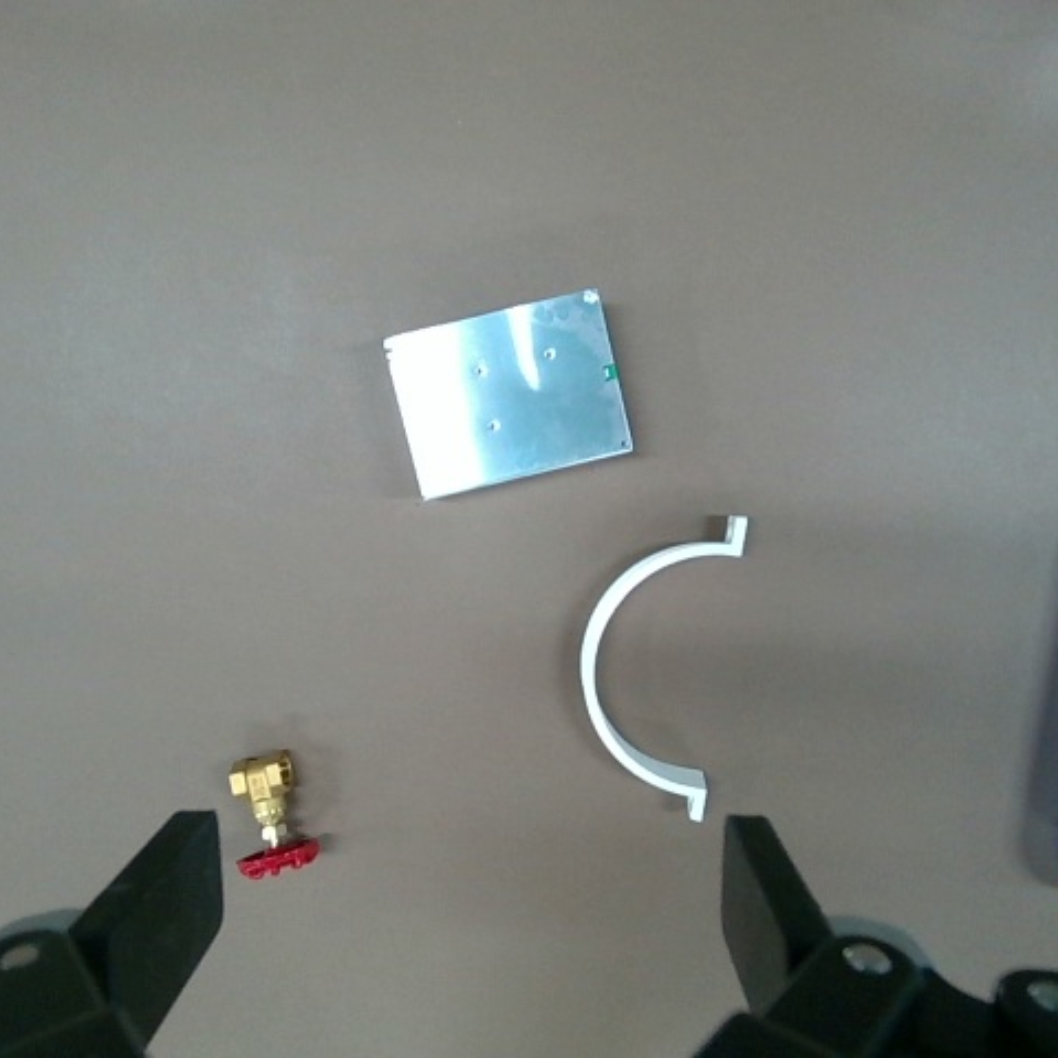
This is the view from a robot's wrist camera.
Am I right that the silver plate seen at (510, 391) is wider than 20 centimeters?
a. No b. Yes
a
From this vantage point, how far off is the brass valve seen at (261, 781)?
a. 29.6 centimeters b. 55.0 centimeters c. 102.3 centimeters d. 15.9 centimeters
b
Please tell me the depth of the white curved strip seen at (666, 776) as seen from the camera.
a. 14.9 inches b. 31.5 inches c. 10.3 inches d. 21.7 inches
d
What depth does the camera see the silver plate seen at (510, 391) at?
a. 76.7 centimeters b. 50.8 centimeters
b
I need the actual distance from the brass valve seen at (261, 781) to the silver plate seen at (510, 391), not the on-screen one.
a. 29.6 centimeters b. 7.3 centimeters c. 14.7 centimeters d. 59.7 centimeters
a
